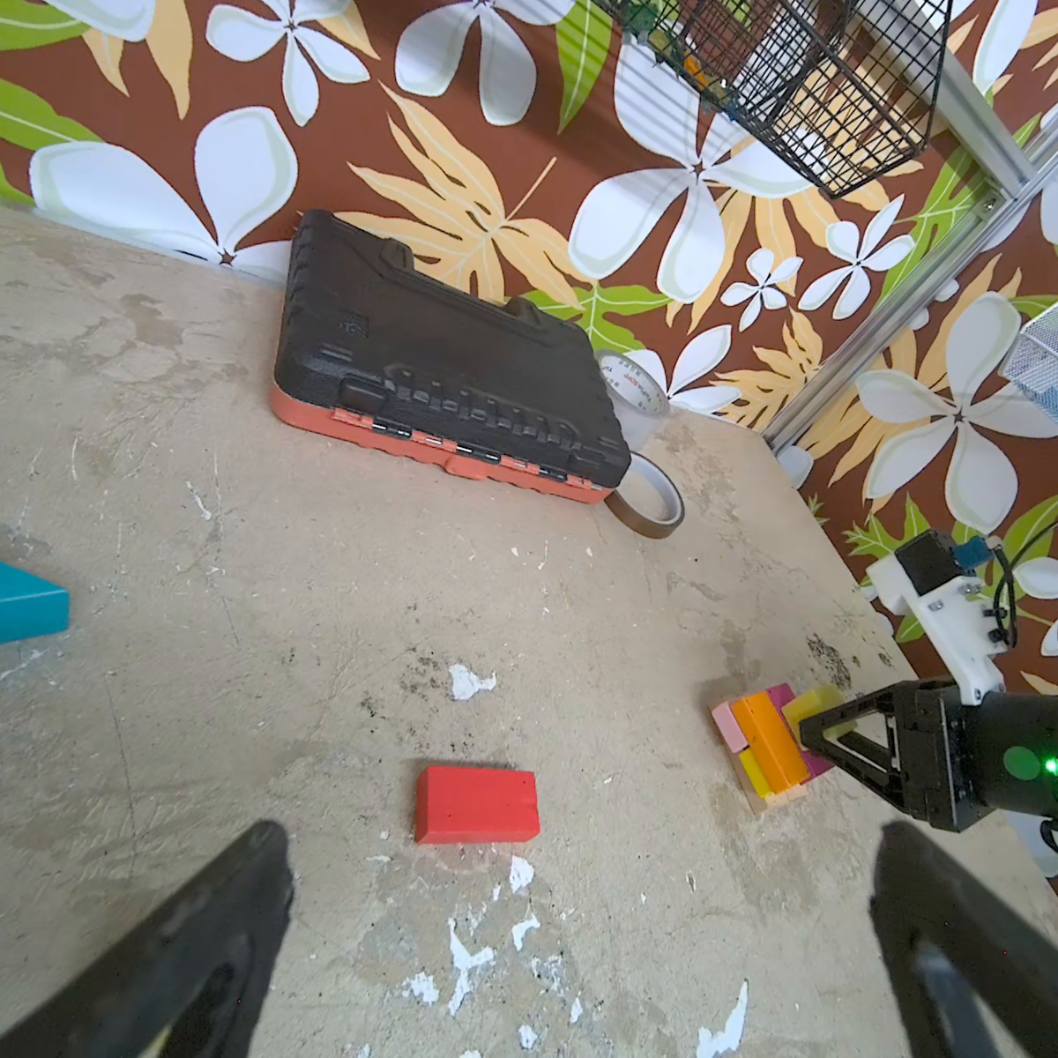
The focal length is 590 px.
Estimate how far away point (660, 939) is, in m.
0.32
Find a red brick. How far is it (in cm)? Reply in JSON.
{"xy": [476, 805], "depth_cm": 29.0}
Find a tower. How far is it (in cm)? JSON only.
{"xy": [769, 746], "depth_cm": 39.0}
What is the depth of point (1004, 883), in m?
0.51
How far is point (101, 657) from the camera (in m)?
0.26
